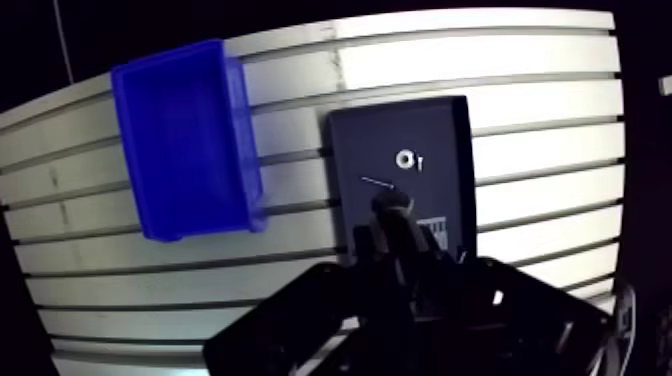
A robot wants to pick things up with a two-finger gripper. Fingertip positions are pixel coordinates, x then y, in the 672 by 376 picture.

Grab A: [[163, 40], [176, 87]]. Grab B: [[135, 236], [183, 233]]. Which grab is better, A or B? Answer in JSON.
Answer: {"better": "A", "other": "off_balance"}

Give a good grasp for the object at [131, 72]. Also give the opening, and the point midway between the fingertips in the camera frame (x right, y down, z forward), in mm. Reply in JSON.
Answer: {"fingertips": [[225, 141], [261, 137]], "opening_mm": 32, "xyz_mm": [-65, -44, 317]}

